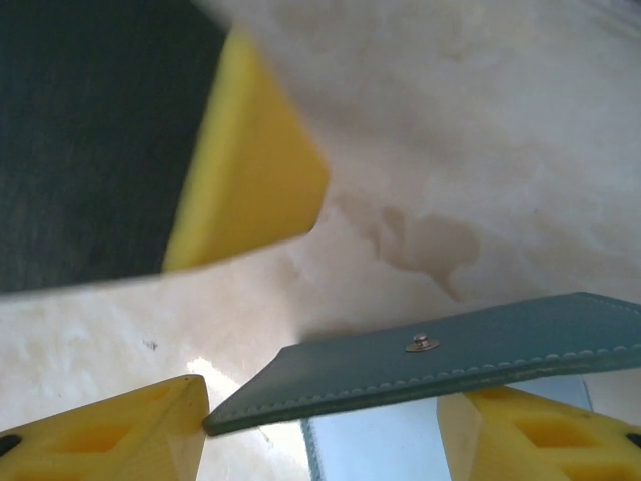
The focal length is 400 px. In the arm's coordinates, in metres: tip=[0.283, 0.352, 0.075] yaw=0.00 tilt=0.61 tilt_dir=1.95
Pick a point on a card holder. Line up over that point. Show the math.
Card holder: at (579, 333)
Where the gripper would land: (323, 393)
Gap right in the picture ≈ 0.056 m
Gap up in the picture ≈ 0.014 m
Picture right, in the arm's axes = (cos(yaw), sin(yaw)) = (cos(0.00), sin(0.00)) = (1.000, 0.000)
Picture up, in the arm's axes = (-sin(yaw), cos(yaw)) = (0.000, 1.000)
Move = gap right × picture right + gap up × picture up = 0.056 × (1.000, 0.000) + 0.014 × (0.000, 1.000) = (0.056, 0.014) m
New position = tip + move = (0.283, 0.352) + (0.056, 0.014) = (0.339, 0.366) m
Length of the move = √(0.056² + 0.014²) = 0.058 m
Already lined up (within 0.02 m)? 0.058 ≥ 0.02, so no
